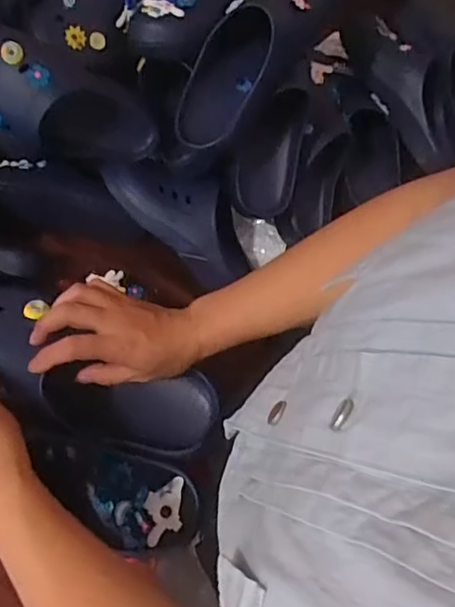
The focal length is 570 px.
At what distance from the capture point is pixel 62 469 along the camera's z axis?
1.739ft

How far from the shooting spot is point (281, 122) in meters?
0.747

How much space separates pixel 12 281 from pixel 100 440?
1.224ft

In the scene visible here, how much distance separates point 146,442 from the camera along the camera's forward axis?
530 mm

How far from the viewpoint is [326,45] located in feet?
3.386

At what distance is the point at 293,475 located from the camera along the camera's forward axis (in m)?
0.254

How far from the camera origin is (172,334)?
0.511 m

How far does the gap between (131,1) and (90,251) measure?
352 millimetres

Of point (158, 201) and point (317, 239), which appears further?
point (158, 201)

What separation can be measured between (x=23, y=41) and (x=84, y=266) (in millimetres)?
333

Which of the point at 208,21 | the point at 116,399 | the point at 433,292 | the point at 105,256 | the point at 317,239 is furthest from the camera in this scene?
the point at 105,256

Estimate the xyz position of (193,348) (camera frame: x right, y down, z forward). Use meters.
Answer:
(-0.031, 0.041, 0.514)

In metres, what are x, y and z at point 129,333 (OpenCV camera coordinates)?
(-0.087, 0.027, 0.500)

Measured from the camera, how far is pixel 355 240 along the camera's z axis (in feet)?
1.533

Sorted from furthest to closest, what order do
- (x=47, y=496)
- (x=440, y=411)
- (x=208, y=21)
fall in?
(x=208, y=21), (x=47, y=496), (x=440, y=411)

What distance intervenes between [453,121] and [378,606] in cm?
90.5

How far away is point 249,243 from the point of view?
902 millimetres

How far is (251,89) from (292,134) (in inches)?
3.50

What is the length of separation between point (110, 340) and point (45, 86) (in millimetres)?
352

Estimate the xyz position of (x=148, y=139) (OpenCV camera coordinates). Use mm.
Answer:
(-106, -218, 753)

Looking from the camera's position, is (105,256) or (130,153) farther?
(105,256)

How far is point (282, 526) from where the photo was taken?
0.242 m

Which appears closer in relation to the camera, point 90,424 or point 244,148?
point 90,424
